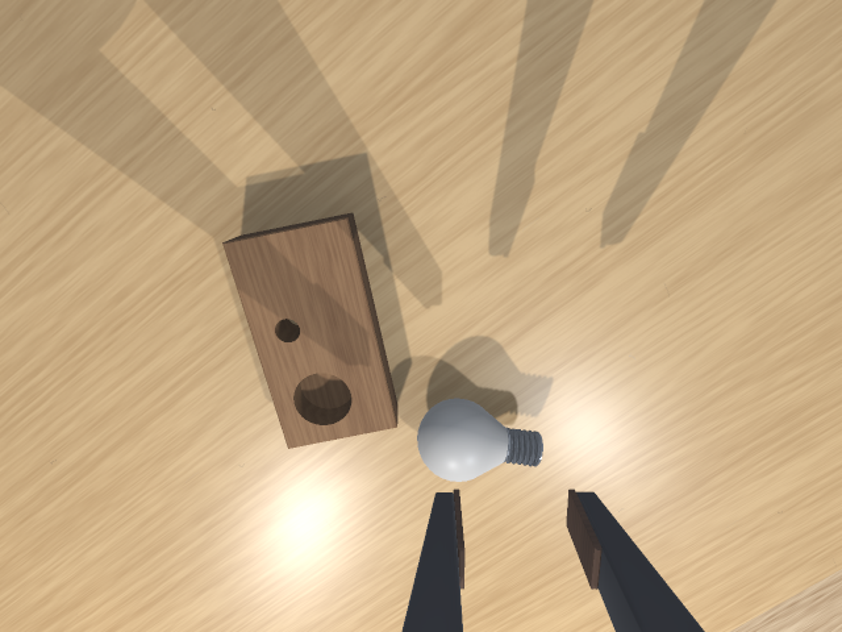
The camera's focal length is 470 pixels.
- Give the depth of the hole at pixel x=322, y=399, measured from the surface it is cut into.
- 13 mm.
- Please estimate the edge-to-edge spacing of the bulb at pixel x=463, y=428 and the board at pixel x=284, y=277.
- 9 mm.
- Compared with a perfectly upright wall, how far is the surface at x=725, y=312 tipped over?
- 90°.
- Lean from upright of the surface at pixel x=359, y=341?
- 90°.
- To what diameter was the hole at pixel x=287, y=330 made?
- 9 mm.
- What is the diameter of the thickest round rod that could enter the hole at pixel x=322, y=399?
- 21 mm.
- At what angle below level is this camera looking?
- 73°.
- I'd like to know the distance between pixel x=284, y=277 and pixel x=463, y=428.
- 82 mm.
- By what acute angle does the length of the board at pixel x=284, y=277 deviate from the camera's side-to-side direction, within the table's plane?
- 79°.
